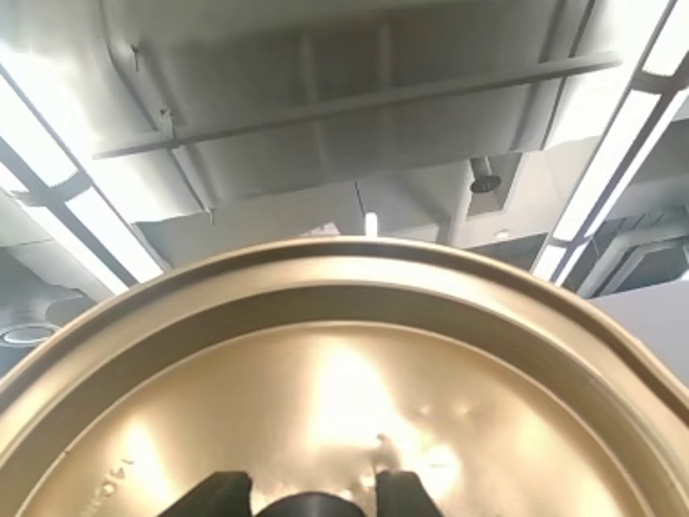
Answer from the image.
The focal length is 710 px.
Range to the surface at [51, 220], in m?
Approx. 2.273 m.
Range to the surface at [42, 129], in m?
Approx. 1.967 m.
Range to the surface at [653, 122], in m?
Approx. 2.392 m.
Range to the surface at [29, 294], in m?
Approx. 3.504 m.
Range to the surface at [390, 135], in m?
Approx. 2.554 m.
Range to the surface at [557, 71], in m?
Approx. 2.333 m.
